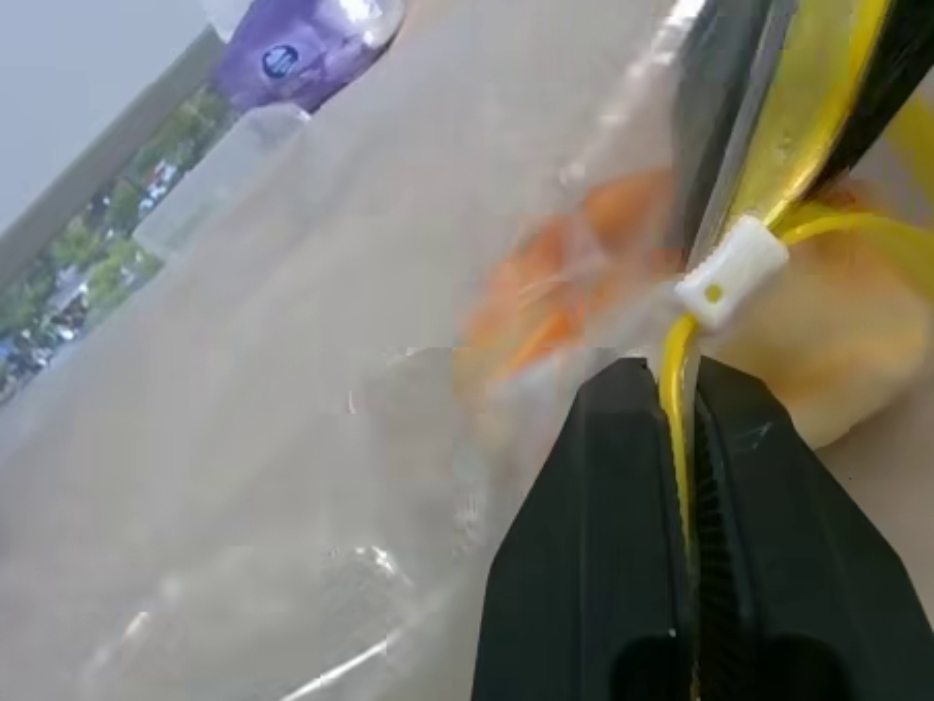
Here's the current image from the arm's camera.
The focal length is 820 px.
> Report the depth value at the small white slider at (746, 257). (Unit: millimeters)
Estimated at 88 millimeters.
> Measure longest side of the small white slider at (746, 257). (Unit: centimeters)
1.2 centimeters or so.
